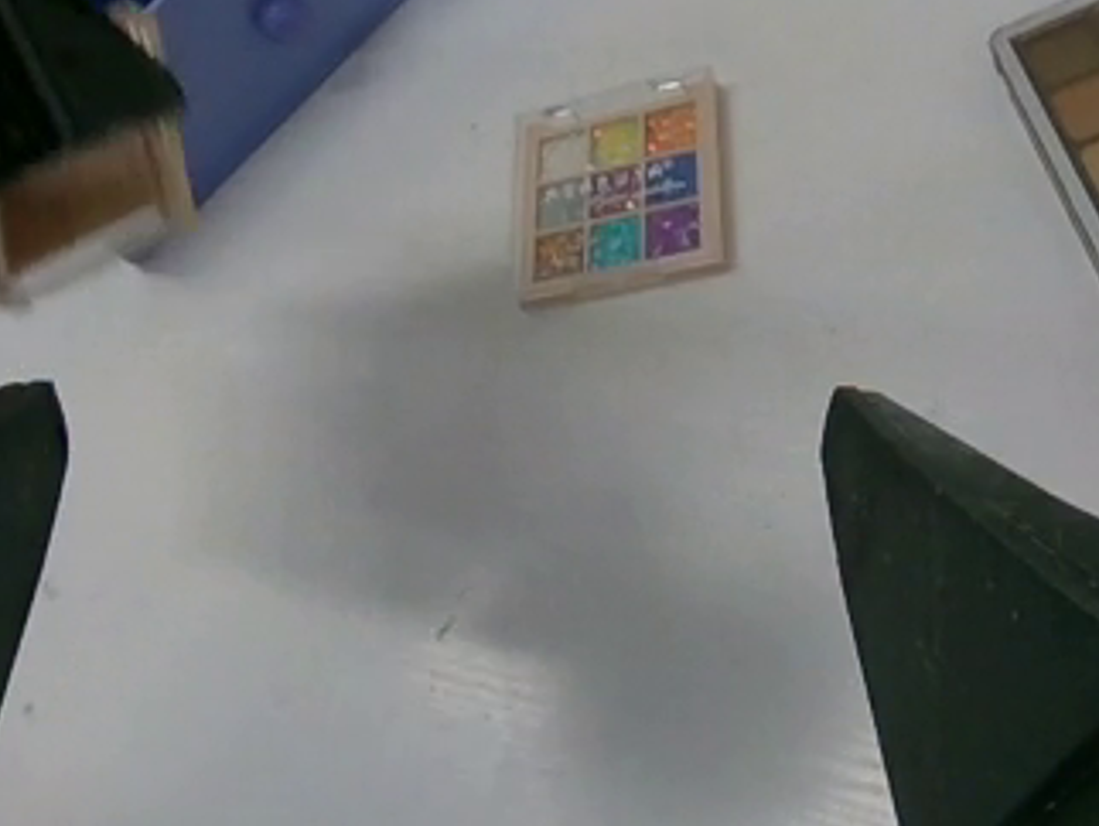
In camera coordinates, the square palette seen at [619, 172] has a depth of 43.8 centimetres.
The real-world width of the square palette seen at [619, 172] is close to 7.1 centimetres.
